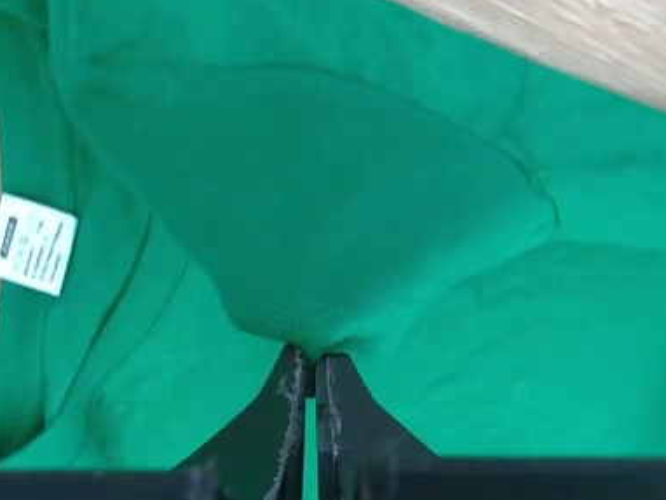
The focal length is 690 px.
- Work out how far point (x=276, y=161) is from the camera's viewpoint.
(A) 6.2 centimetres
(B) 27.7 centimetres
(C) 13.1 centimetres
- B
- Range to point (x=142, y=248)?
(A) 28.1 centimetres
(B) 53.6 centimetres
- A
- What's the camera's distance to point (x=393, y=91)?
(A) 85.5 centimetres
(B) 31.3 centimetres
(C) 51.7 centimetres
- B
